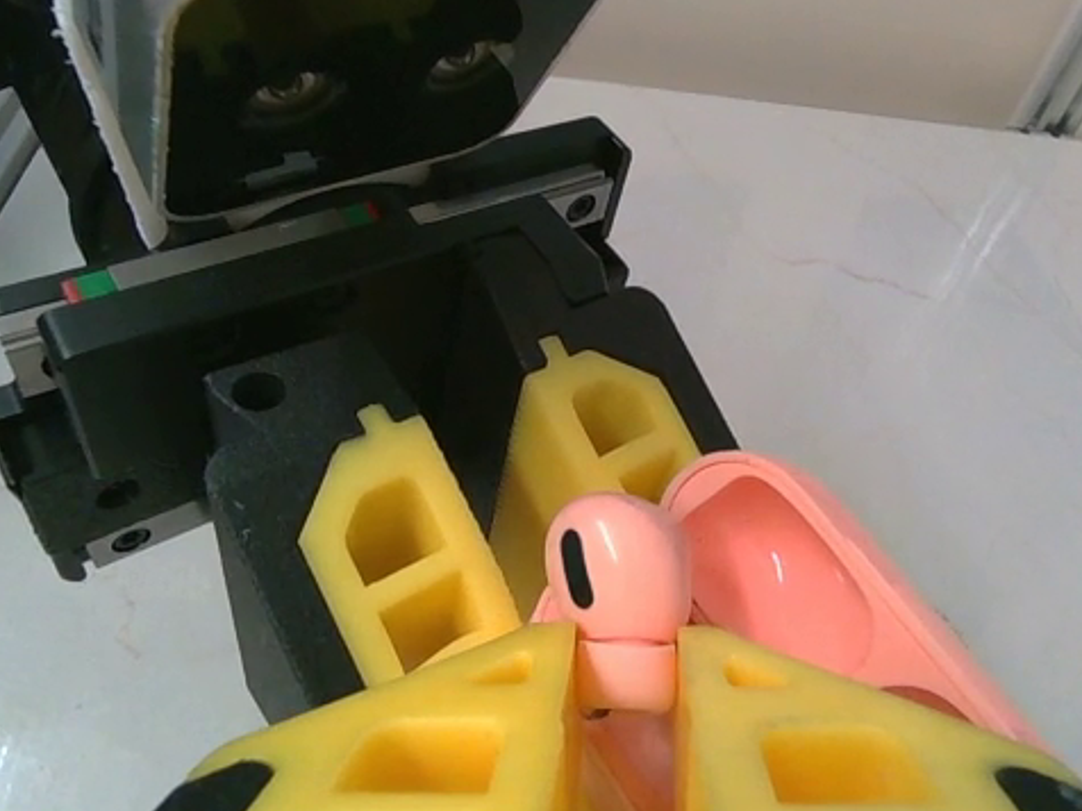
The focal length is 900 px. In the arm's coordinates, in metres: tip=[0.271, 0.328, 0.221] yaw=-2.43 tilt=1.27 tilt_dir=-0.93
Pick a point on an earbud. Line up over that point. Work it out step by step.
Earbud: at (619, 578)
Where the gripper would land: (631, 668)
Gap right in the picture ~ -0.004 m
Gap up in the picture ~ 0.002 m
Picture right, in the arm's axes = (cos(yaw), sin(yaw)) = (cos(-2.43), sin(-2.43)) = (-0.757, -0.653)
Picture up, in the arm's axes = (-sin(yaw), cos(yaw)) = (0.653, -0.757)
Move = gap right * picture right + gap up * picture up = -0.004 * (-0.757, -0.653) + 0.002 * (0.653, -0.757) = (0.004, 0.001) m
Goal = tip + move = (0.271, 0.328) + (0.004, 0.001) = (0.275, 0.329) m
Length of the move = sqrt(0.004**2 + 0.001**2) = 0.004 m
Lined up to begin with (within 0.02 m)? 0.004 < 0.02, so yes
